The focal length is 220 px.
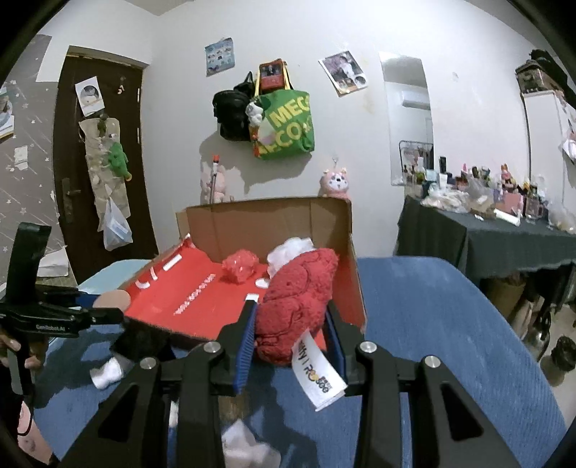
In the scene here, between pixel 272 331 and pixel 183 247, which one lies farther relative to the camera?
pixel 183 247

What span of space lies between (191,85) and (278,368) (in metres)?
1.649

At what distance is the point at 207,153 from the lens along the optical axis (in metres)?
1.257

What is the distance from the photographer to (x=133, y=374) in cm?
5.3

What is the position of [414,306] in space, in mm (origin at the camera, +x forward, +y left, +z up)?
(293, -194, -87)

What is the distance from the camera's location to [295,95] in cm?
93.9

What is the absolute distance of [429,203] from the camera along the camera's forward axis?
84.2cm

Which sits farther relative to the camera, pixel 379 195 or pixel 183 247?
pixel 379 195

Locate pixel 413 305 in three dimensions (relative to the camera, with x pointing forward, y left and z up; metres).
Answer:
(0.295, -0.194, -0.086)

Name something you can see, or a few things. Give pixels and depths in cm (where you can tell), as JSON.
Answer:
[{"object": "red plush toy", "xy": [299, 299], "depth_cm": 10.3}, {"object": "dark cluttered side table", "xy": [486, 230]}]

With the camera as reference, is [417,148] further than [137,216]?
No

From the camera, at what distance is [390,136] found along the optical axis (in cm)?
104.6

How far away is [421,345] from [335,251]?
0.249 metres

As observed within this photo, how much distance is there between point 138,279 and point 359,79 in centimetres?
137.7

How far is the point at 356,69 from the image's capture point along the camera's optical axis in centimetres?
91.7

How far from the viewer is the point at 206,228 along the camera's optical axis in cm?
46.4

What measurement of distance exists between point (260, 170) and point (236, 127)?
311mm

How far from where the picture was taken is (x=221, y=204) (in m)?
0.438
